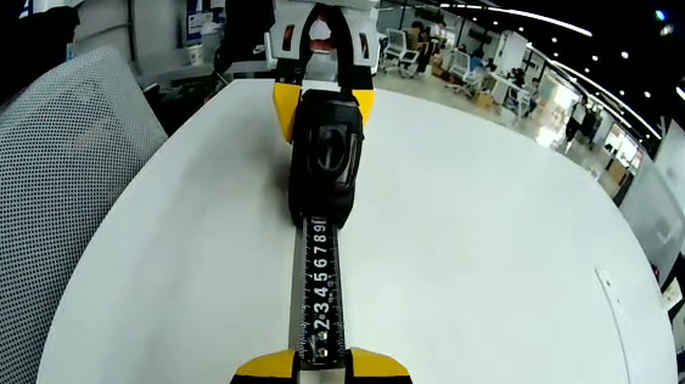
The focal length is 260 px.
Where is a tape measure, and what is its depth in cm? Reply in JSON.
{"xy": [321, 344], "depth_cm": 11.8}
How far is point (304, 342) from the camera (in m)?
0.12
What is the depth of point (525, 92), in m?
2.98
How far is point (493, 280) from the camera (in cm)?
17.3
